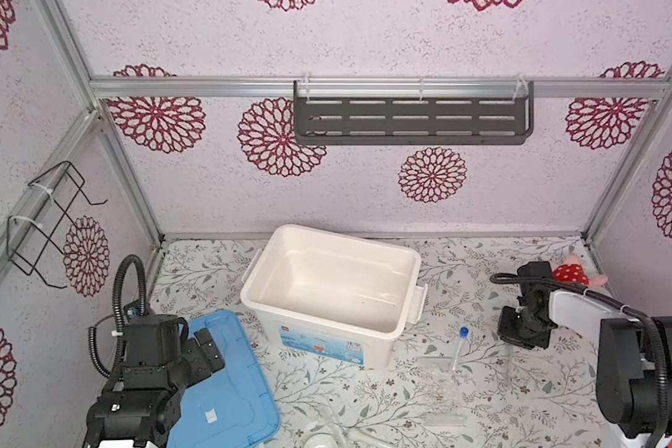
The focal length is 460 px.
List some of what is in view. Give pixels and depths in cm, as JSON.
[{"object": "white plastic storage bin", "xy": [321, 300], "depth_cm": 110.5}, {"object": "clear glass test tube", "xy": [358, 435], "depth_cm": 88.4}]
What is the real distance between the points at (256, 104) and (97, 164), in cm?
38.7
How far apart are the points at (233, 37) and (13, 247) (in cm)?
54.0
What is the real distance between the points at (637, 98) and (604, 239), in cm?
38.7
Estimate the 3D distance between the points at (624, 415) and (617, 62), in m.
0.746
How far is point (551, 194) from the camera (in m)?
1.187
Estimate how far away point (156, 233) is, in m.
1.251
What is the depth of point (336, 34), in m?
0.881
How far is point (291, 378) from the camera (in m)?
0.978
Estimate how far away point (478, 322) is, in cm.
107.1
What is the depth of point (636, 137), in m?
1.049
